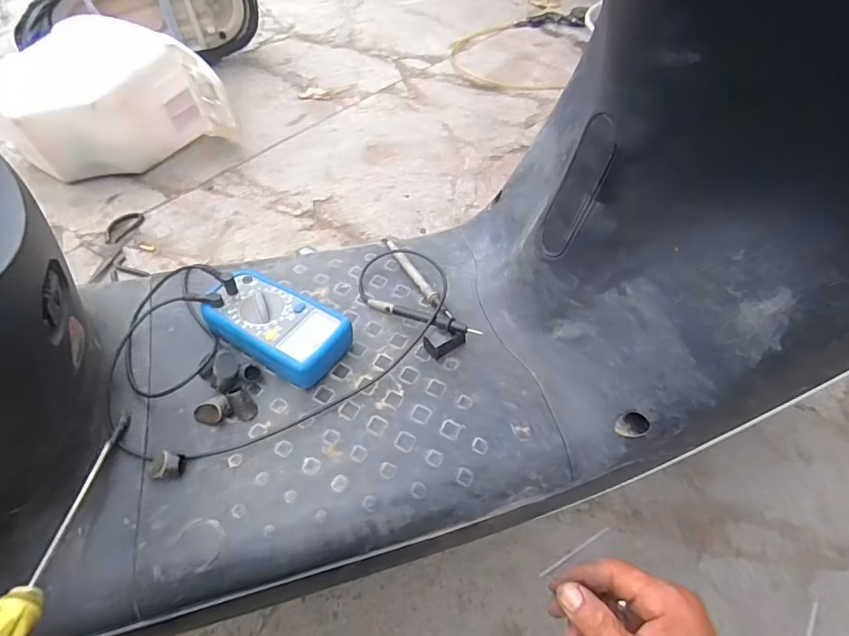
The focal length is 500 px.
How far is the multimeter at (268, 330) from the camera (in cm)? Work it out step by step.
Opposite edges: (223, 283), (340, 360)
Physical span ≈ 13.0 cm
Apparent span = √((340 − 223)² + (360 − 283)²) = 140 px
Distance = focal length × physical span ÷ apparent span = 500 × 13.0 ÷ 140 = 46.4 cm
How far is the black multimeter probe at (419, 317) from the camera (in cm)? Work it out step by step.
Opposite edges: (368, 299), (482, 332)
Physical span ≈ 11.2 cm
Apparent span = √((482 − 368)² + (332 − 299)²) = 119 px
Distance = focal length × physical span ÷ apparent span = 500 × 11.2 ÷ 119 = 47.1 cm
